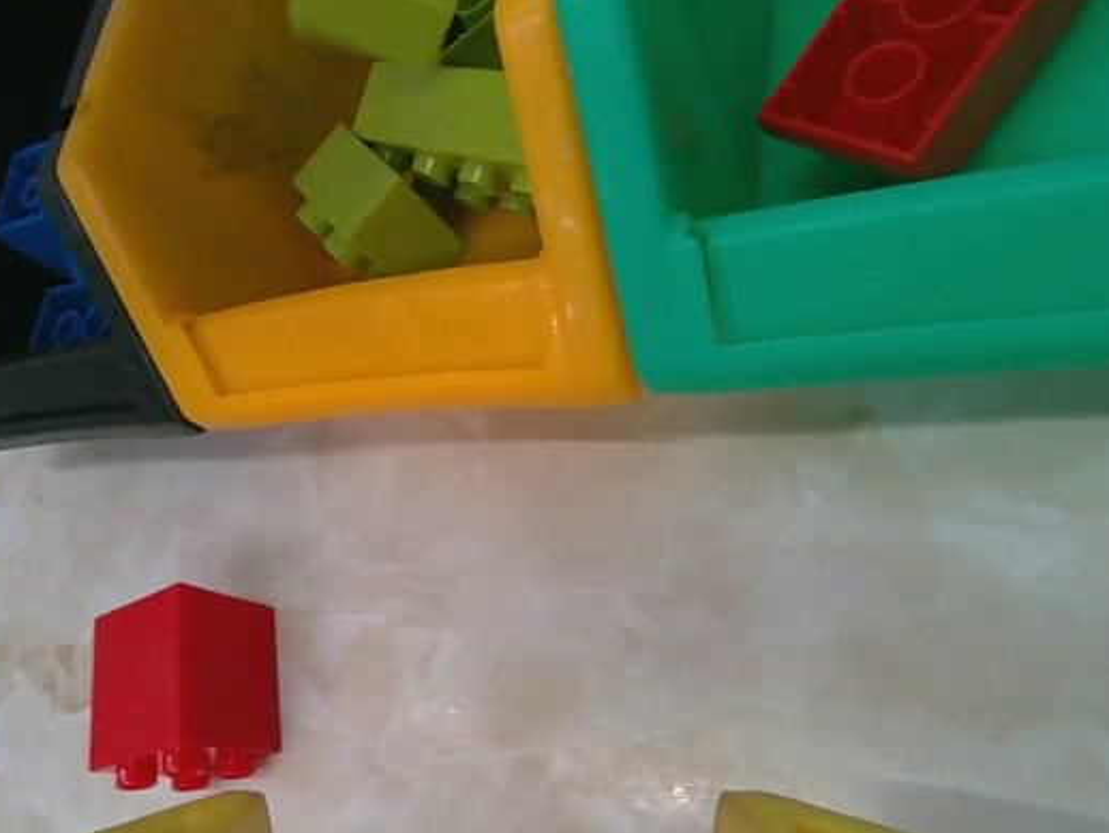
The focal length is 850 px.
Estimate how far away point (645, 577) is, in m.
0.173
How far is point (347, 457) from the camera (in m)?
0.226
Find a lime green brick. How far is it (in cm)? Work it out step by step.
Pixel: (371, 219)
Edge pixels: (336, 255), (407, 184)
Size in the image = sqrt((407 - 336)**2 + (255 - 184)**2) = 100 px
True size ~ 2.4 cm
Depth = focal length * true size / size in the image = 850 * 2.4 / 100 = 20.4 cm
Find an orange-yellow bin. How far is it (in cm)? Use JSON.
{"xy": [204, 105], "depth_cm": 20.5}
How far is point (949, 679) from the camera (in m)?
0.139
